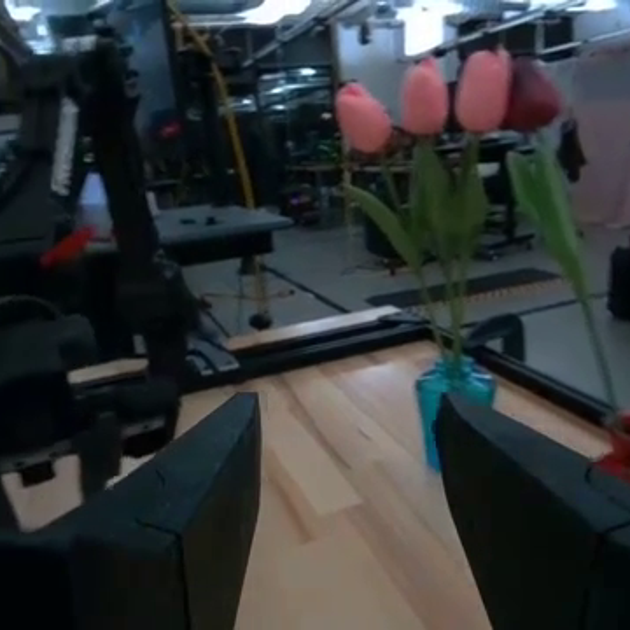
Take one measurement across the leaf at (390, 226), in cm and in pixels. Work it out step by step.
Real span ≈ 7.7 cm
Endpoints: (357, 187), (421, 263)
Span in the image = sqrt((421 - 357)^2 + (263 - 187)^2) = 99 px
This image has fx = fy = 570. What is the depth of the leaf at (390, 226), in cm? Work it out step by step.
Depth = focal length * real span / span in the image = 570 * 7.7 / 99 = 44.3 cm
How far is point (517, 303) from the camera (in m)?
3.478
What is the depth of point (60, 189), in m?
0.446
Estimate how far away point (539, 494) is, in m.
0.069
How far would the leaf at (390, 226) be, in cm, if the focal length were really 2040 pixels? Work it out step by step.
Depth = focal length * real span / span in the image = 2040 * 7.7 / 99 = 158.7 cm
